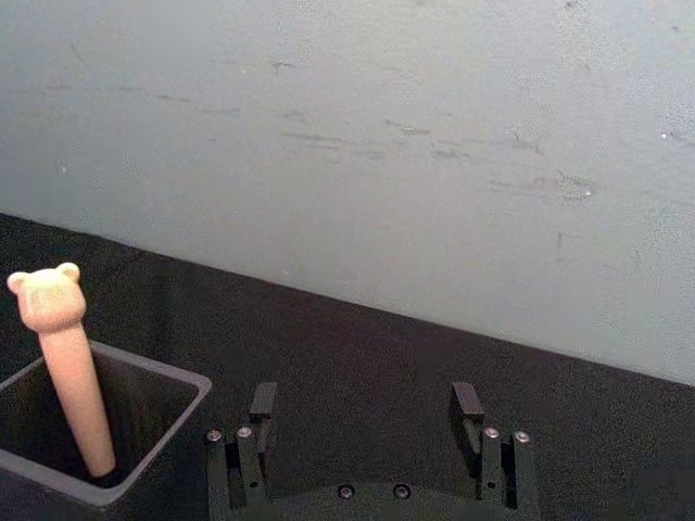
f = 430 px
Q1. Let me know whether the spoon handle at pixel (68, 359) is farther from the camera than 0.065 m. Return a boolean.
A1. True

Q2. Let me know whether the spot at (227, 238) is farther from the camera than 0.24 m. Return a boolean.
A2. True

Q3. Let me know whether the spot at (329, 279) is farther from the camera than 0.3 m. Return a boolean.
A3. True

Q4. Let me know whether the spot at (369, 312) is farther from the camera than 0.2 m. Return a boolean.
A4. True

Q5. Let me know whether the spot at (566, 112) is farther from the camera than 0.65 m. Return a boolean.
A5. False

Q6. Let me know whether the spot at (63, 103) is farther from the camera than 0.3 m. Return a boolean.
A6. True

